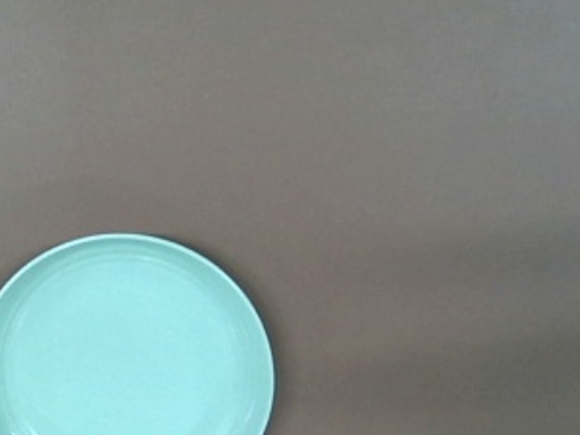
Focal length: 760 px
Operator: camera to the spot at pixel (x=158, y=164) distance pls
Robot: 491 millimetres
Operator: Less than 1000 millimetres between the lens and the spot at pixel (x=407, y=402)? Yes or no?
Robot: Yes
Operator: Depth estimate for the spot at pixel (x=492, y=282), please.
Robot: 526 millimetres
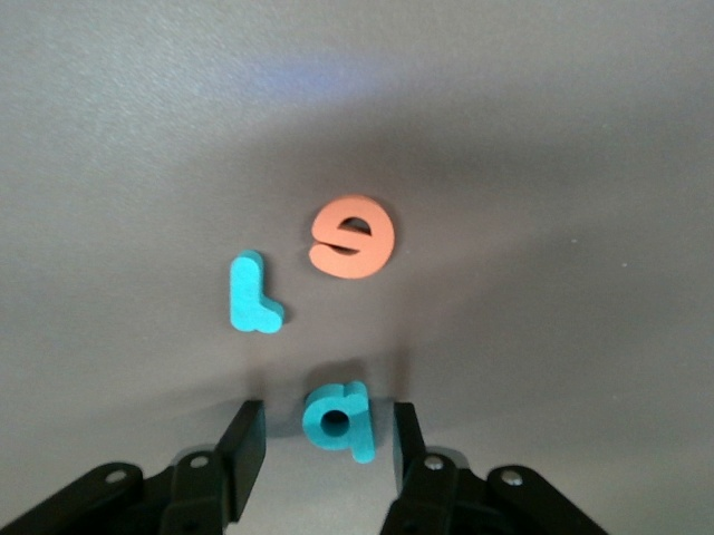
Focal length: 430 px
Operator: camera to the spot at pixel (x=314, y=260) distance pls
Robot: 134 millimetres
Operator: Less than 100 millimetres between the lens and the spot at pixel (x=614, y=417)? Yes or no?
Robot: No
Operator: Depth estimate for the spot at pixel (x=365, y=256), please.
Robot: 134 millimetres
